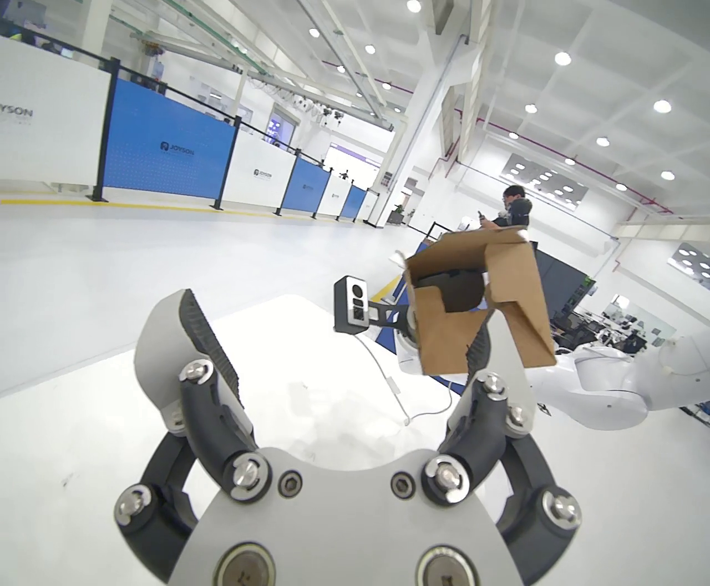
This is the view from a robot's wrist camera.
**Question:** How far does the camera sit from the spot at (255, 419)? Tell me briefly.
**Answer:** I'd say 0.39 metres.

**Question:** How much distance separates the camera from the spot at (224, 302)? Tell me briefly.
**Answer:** About 1.80 metres from the camera.

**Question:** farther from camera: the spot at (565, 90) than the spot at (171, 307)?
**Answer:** yes

